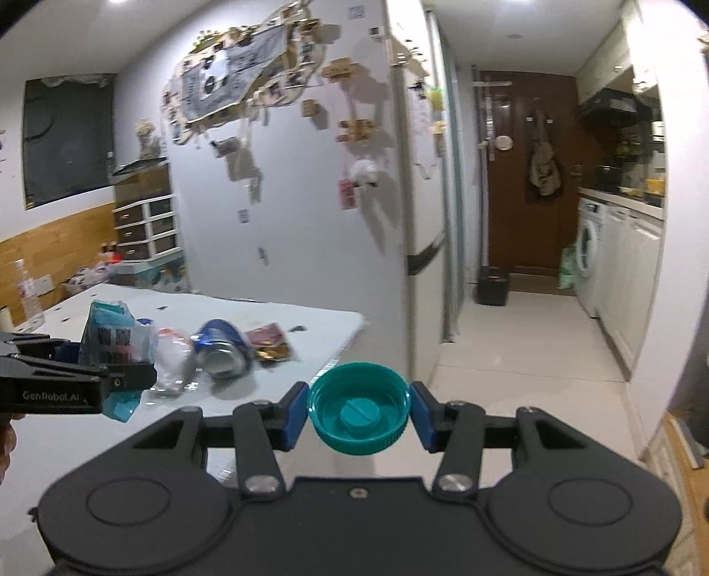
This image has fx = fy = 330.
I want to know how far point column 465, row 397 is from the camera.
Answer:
144 cm
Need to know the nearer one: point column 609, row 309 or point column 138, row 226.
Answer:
point column 138, row 226
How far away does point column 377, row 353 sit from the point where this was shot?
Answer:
127 cm
